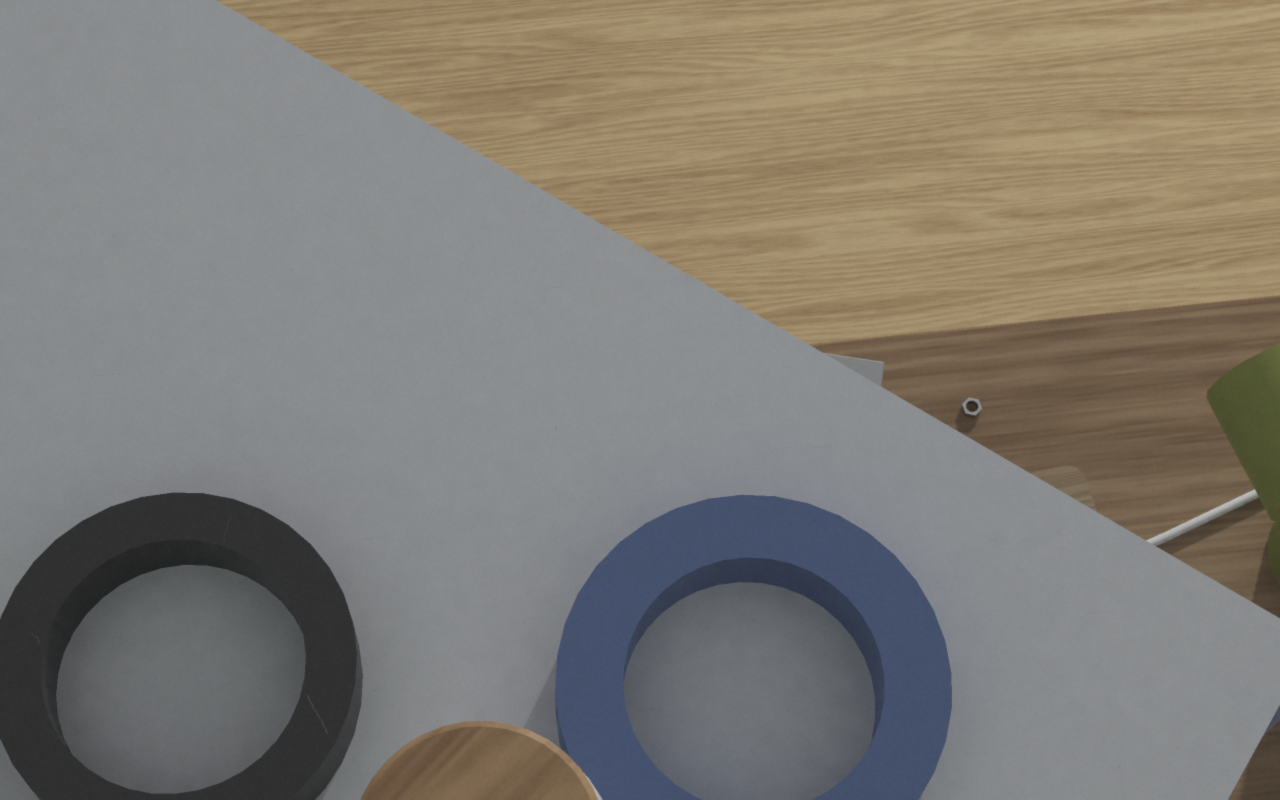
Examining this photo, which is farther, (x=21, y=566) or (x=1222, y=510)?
(x=1222, y=510)

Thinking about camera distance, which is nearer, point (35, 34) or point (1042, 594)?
point (1042, 594)

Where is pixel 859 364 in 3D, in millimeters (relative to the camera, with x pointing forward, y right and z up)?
(1207, 104, 17)

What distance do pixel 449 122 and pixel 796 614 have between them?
1577mm

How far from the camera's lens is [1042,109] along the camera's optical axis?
232.6 cm

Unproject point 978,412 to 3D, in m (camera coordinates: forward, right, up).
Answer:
(1.406, 0.186, -0.007)

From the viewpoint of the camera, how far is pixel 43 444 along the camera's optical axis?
0.788m

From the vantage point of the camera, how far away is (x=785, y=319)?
224.2cm

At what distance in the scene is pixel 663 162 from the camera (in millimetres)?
2296

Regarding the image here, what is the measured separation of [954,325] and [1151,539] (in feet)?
2.874

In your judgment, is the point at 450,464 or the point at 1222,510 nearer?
the point at 450,464

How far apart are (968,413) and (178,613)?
713mm

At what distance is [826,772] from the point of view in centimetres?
75.7

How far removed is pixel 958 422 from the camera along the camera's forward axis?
1.408m

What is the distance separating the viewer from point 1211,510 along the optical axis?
1387mm

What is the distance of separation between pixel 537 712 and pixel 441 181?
179mm

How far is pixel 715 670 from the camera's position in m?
0.768
